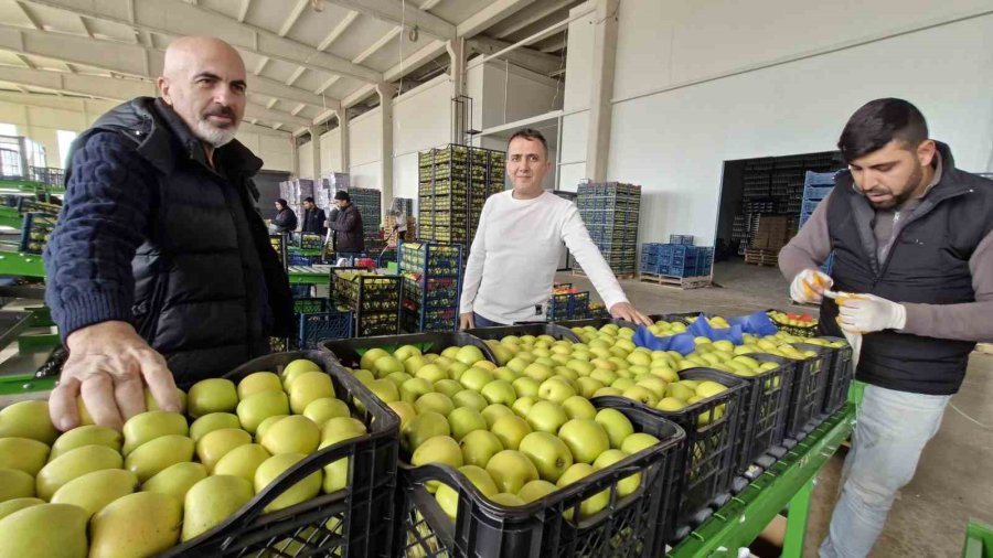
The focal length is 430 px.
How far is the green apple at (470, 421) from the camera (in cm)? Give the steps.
Opposite edges: (451, 432), (485, 419)
Actual size ≈ 7.9 cm
Apparent size = √((485 − 451)² + (432 − 419)²) = 36 px
Distance = focal length × actual size ÷ apparent size = 430 × 7.9 ÷ 36 = 94.4 cm
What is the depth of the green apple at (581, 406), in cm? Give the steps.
Opposite edges: (562, 406), (595, 408)
Actual size ≈ 7.9 cm
Apparent size = √((595 − 562)² + (408 − 406)²) = 33 px
Distance = focal length × actual size ÷ apparent size = 430 × 7.9 ÷ 33 = 102.9 cm
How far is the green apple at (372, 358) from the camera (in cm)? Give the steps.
Opposite edges: (360, 368), (383, 349)
Actual size ≈ 8.4 cm
Apparent size = √((383 − 360)² + (368 − 349)²) = 30 px
Distance = focal length × actual size ÷ apparent size = 430 × 8.4 ÷ 30 = 120.4 cm
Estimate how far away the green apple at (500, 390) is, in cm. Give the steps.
Opposite edges: (480, 391), (516, 396)
Actual size ≈ 9.4 cm
Apparent size = √((516 − 480)² + (396 − 391)²) = 36 px
Distance = focal length × actual size ÷ apparent size = 430 × 9.4 ÷ 36 = 112.3 cm
